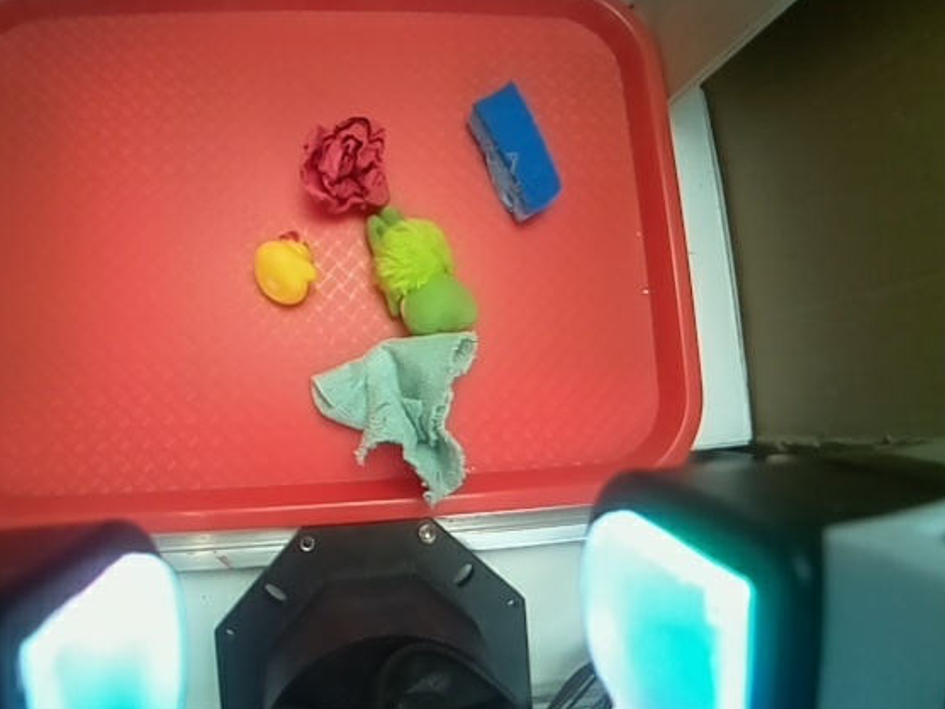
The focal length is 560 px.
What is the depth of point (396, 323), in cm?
29.9
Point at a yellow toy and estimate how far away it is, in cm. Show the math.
Position in the image: (284, 268)
Opposite edges: (285, 241), (285, 306)
Apparent span = 306 − 241 = 65 px
Physical span ≈ 3.2 cm
Distance from the camera = focal length × physical span ÷ apparent span = 560 × 3.2 ÷ 65 = 27.6 cm
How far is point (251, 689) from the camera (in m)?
0.255
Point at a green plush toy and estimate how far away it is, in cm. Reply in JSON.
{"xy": [419, 268], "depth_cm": 27.6}
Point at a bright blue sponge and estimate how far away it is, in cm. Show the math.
Position in the image: (514, 151)
Opposite edges: (490, 95), (540, 212)
Apparent span = √((540 − 490)² + (212 − 95)²) = 127 px
Physical span ≈ 7.0 cm
Distance from the camera = focal length × physical span ÷ apparent span = 560 × 7.0 ÷ 127 = 30.9 cm
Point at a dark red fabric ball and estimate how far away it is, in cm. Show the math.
Position in the image: (343, 161)
Opposite edges: (339, 122), (347, 215)
Apparent span = √((347 − 339)² + (215 − 122)²) = 93 px
Physical span ≈ 4.5 cm
Distance from the camera = focal length × physical span ÷ apparent span = 560 × 4.5 ÷ 93 = 27.1 cm
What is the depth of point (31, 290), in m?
0.279
